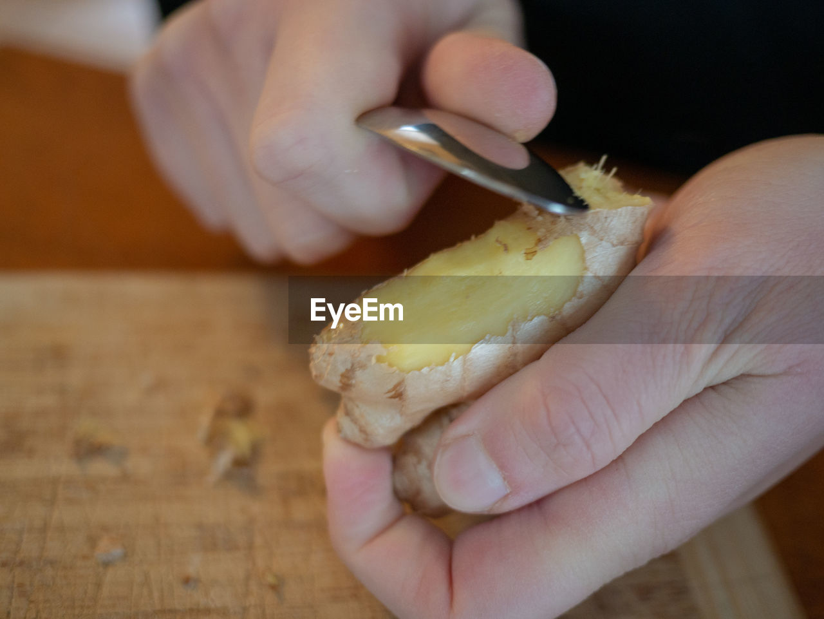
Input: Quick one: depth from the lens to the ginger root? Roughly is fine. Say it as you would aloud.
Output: Nineteen centimetres
